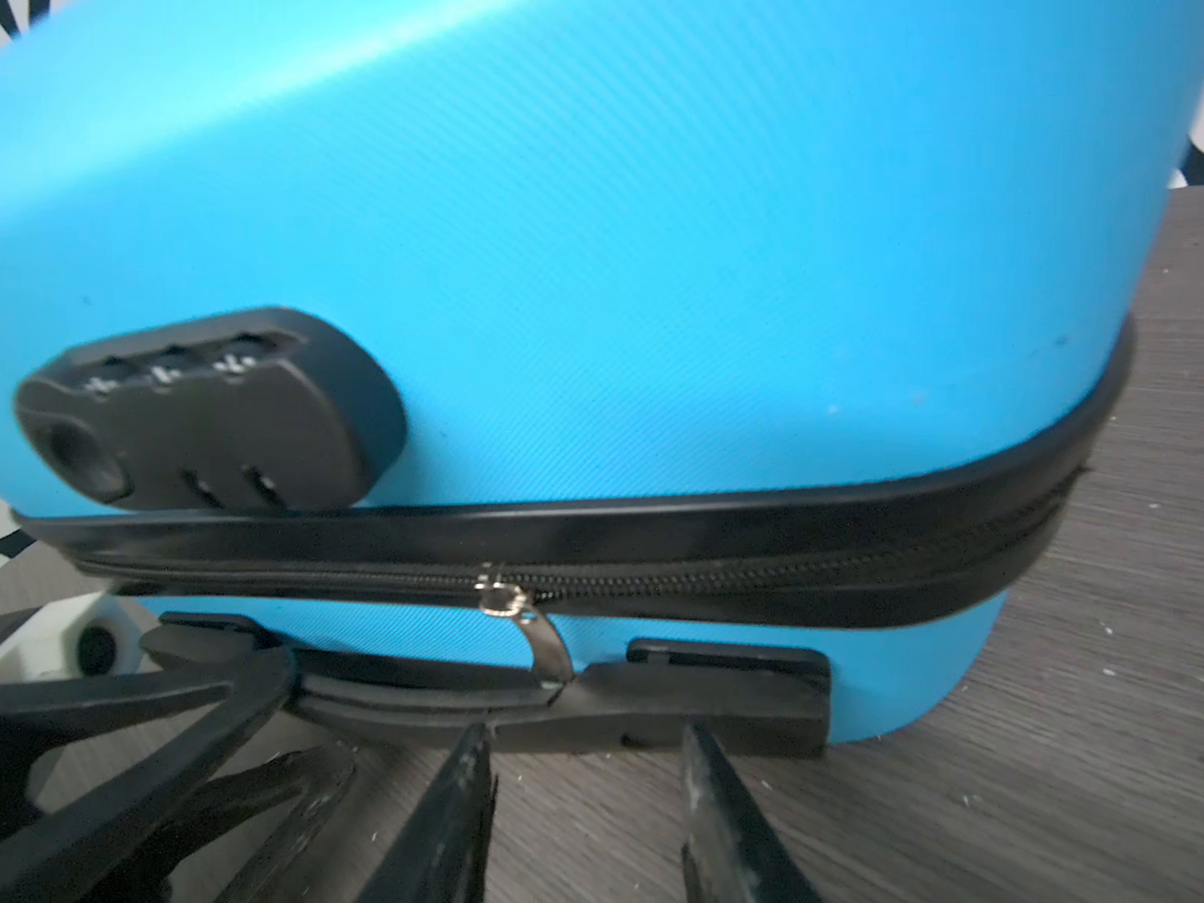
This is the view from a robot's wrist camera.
Confirm or deny: the black lock at pixel [240, 411] is wider than 3 inches.
a. No
b. Yes
a. No
camera to the luggage at pixel [612, 327] distance pls
a. 2.9 inches
b. 0.6 inches
c. 1.3 inches
a. 2.9 inches
